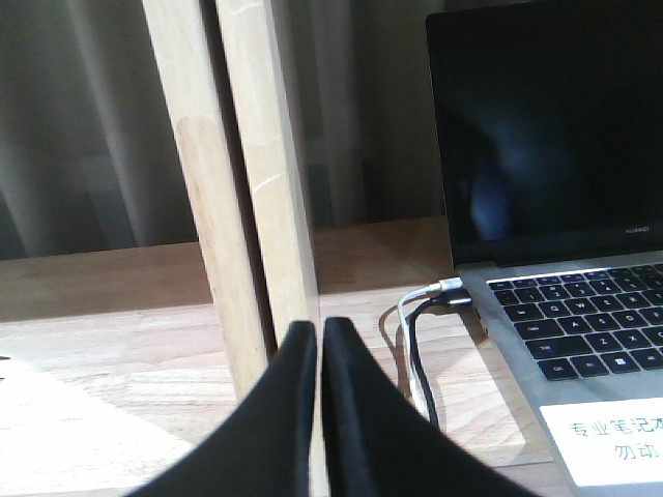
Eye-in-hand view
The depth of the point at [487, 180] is 42.7 cm.
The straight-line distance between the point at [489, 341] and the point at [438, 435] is 30.5 cm.
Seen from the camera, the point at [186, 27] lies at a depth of 18.3 cm.
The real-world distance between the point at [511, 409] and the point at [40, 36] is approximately 58.1 cm.
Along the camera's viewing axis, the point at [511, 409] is 30.0 cm out.
